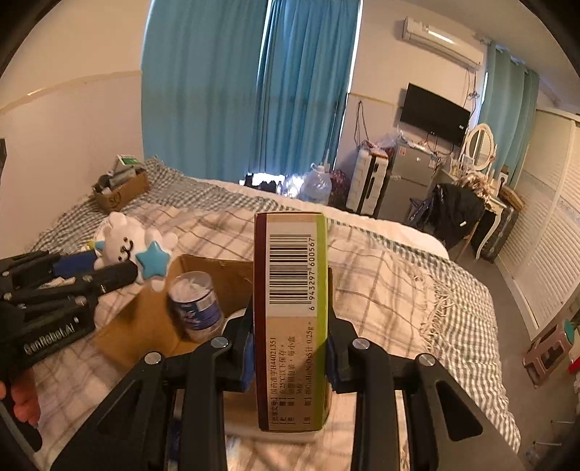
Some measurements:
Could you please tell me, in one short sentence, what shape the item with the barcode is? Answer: It is a tall, narrow rectangular box.
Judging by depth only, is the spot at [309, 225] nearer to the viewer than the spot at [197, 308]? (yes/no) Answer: yes
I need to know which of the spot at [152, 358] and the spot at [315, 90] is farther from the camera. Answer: the spot at [315, 90]
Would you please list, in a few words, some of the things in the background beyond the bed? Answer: Curtains, a black screen, an air conditioner, an oval mirror
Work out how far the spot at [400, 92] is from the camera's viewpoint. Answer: 65.6 in
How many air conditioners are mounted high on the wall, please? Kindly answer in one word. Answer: One
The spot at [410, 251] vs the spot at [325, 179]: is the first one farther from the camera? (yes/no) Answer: no
